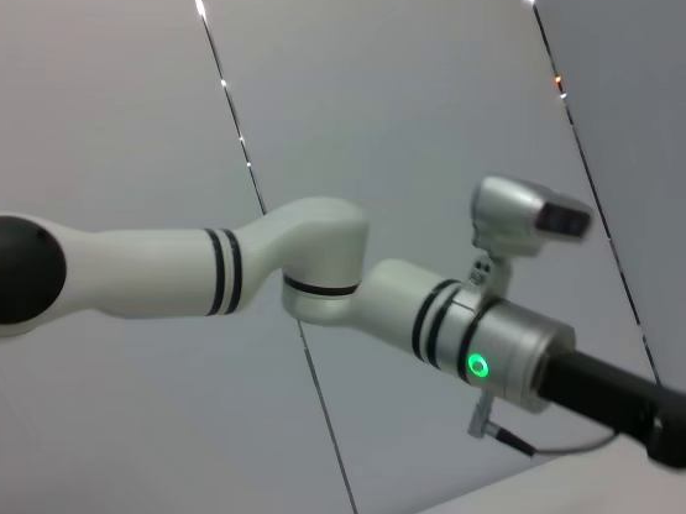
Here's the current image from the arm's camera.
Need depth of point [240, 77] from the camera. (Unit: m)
0.872 m.
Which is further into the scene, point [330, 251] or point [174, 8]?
Point [174, 8].
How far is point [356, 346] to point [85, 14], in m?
0.478 m.
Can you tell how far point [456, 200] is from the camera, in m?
0.899 m.
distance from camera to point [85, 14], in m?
0.849 m.
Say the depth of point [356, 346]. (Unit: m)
0.861 m.
